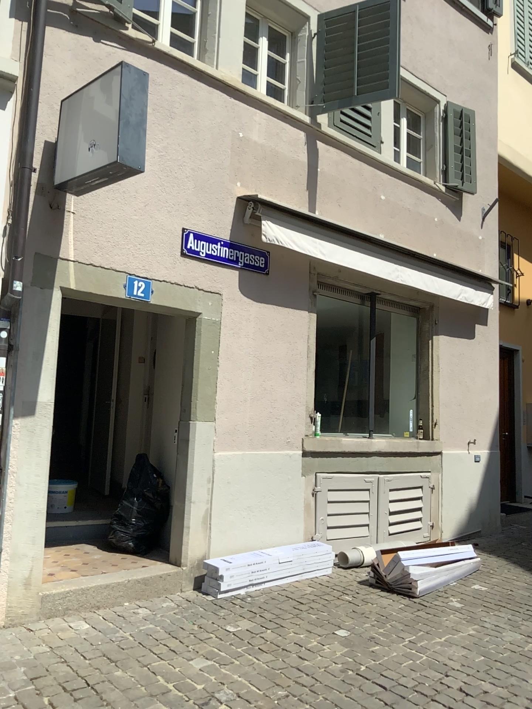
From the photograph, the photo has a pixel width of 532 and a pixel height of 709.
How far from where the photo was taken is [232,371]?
4824mm

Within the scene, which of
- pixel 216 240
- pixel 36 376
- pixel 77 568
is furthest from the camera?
pixel 216 240

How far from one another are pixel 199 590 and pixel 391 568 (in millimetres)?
1484

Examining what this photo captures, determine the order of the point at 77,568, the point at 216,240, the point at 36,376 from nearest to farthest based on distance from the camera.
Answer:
the point at 36,376
the point at 77,568
the point at 216,240

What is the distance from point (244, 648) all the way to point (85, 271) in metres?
2.59

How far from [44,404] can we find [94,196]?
1440mm

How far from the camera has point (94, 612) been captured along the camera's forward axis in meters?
3.81

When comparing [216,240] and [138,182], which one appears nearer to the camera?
[138,182]

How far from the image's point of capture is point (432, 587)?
4.67 meters

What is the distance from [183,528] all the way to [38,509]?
1.29m

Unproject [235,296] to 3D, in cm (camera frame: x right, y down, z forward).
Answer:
(-26, -46, 487)

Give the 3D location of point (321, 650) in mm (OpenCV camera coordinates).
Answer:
(316, 1737, 3434)

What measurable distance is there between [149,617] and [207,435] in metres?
1.37

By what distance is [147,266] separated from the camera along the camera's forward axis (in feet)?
14.2

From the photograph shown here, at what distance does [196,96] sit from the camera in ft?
15.5

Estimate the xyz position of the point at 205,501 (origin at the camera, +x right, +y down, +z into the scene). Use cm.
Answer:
(-48, 116, 458)

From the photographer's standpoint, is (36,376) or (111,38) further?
(111,38)

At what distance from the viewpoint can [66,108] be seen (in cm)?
368

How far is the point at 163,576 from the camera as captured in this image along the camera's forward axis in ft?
14.4

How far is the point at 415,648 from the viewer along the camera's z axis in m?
3.57

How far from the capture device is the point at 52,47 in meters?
3.92

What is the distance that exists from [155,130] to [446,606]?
13.5 ft
